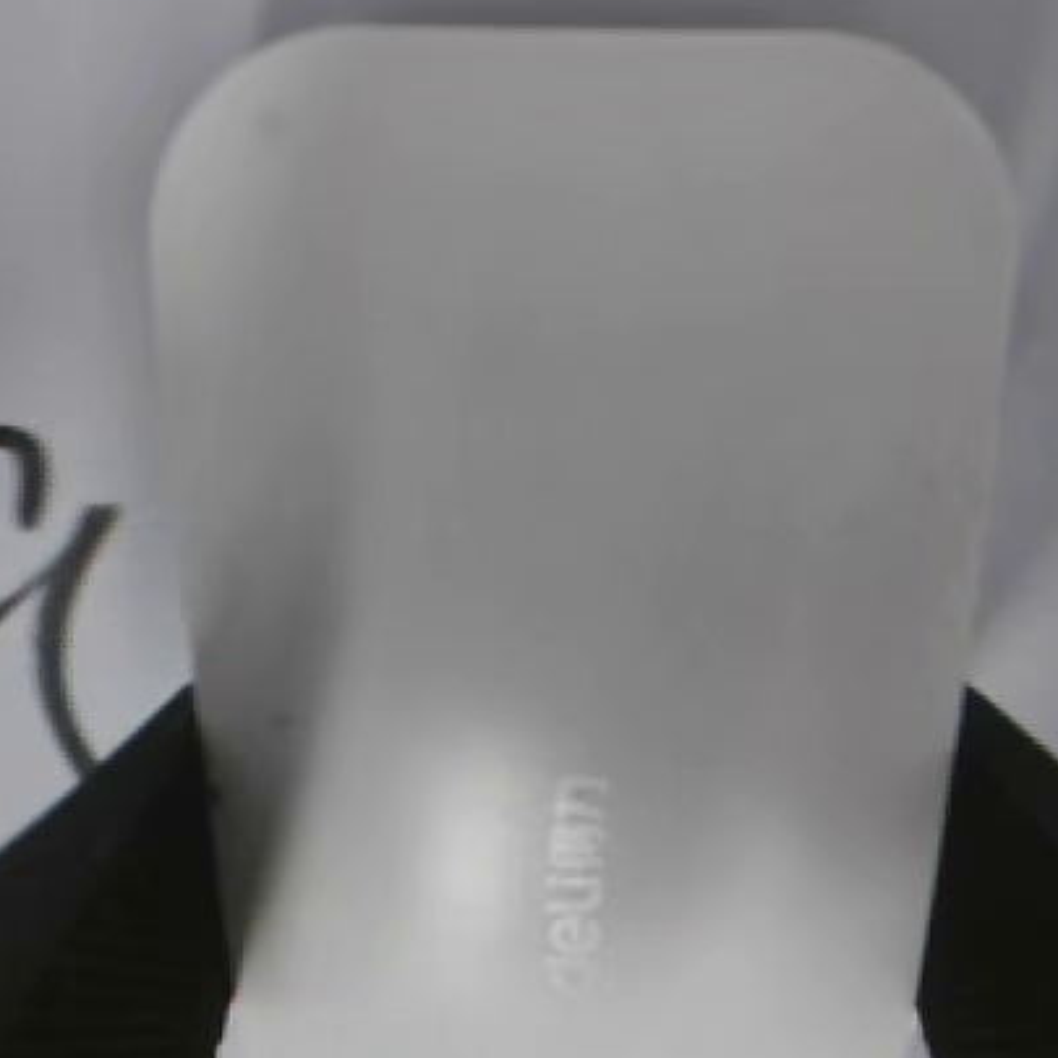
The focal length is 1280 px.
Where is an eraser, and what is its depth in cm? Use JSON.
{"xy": [578, 518], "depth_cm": 10.1}
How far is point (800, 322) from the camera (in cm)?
9.8
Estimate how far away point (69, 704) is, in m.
0.148
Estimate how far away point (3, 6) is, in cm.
11.6
